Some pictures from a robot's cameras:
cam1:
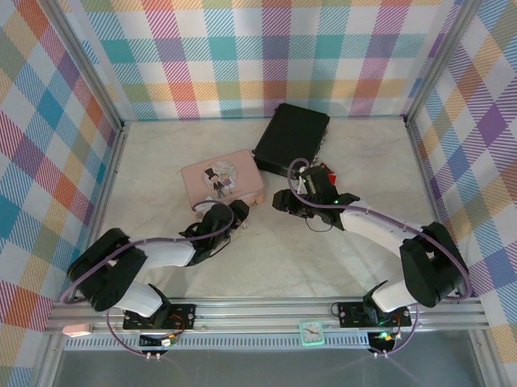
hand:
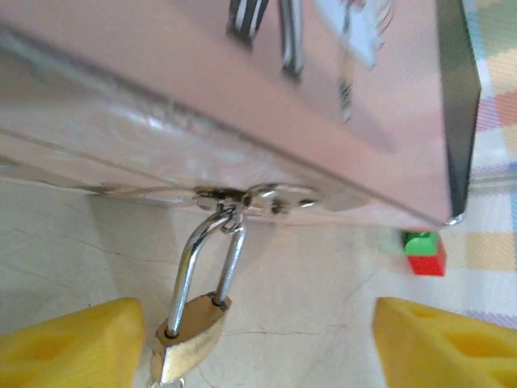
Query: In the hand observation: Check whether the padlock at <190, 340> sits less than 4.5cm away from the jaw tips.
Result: yes
